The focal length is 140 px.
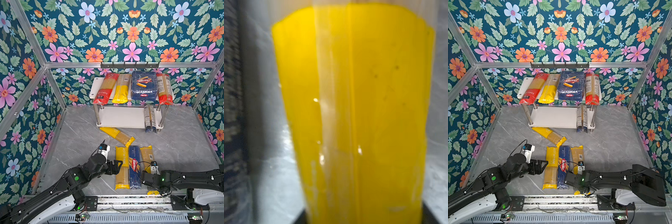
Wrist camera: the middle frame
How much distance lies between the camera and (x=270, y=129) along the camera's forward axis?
92mm

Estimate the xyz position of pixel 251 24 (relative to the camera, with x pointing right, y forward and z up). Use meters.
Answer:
(-0.042, 0.084, 0.042)

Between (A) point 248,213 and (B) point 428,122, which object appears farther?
(A) point 248,213

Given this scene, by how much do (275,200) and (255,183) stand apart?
0.60 inches

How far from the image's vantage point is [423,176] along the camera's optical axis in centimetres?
7.8

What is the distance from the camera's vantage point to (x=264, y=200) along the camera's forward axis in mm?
102

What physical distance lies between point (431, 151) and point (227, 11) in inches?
5.01

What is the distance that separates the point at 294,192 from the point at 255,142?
0.037 m

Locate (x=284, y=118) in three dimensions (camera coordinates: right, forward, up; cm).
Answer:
(-2.8, 8.9, -0.3)

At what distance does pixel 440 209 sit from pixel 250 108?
5.18 inches

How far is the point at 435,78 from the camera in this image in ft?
0.227

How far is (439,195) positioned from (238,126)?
4.95 inches

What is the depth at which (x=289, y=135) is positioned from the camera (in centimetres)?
9.0

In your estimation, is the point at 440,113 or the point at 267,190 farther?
the point at 267,190

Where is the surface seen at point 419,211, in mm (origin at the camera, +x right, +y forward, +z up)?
(40, 62, -45)

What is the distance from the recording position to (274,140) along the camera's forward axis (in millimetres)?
93

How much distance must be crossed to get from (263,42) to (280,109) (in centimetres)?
3.4

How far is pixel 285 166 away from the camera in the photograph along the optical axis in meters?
0.095

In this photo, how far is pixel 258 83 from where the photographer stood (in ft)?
0.291

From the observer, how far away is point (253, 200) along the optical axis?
10.3 cm

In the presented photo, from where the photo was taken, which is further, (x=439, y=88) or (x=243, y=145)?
(x=243, y=145)
